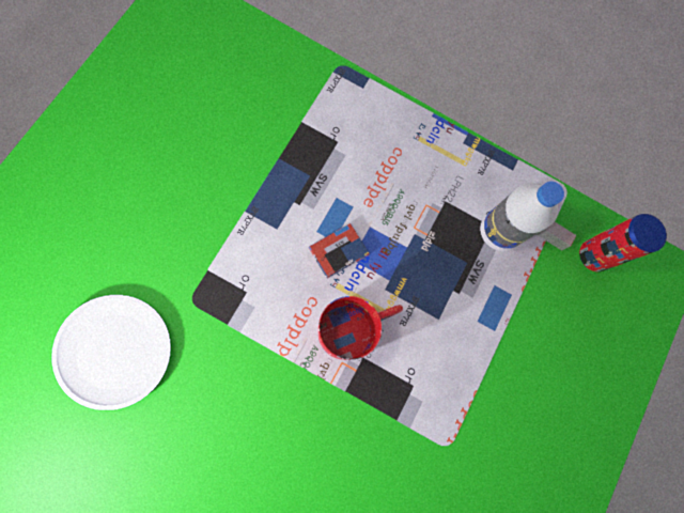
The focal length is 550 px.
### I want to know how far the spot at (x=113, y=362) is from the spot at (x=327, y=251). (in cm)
32.7

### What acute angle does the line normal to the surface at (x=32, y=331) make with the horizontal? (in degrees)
90

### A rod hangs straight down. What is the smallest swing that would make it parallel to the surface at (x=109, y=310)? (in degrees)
63

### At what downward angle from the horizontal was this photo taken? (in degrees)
75

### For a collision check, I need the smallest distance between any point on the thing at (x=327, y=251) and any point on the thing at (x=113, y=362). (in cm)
22.5

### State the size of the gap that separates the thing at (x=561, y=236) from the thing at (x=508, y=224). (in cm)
1.8

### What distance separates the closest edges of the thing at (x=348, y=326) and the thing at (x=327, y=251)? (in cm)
4.3

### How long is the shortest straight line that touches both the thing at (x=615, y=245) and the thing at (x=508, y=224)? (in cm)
9.2

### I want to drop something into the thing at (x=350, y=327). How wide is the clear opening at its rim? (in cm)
8.0

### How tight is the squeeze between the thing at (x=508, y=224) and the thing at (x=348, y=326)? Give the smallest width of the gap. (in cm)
17.6

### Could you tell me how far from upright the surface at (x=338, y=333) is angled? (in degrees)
90

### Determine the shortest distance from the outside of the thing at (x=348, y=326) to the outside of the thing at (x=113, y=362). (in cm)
19.9

